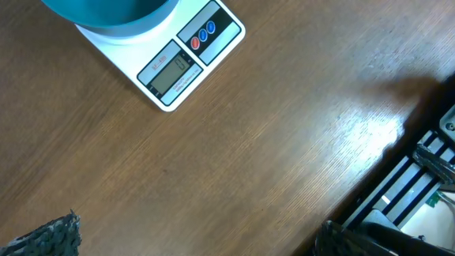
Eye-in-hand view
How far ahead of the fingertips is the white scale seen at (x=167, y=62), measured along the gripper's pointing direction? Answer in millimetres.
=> 266 mm
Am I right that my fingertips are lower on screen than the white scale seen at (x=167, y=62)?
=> yes
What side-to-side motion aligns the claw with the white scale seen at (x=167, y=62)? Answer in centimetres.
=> 4 cm left
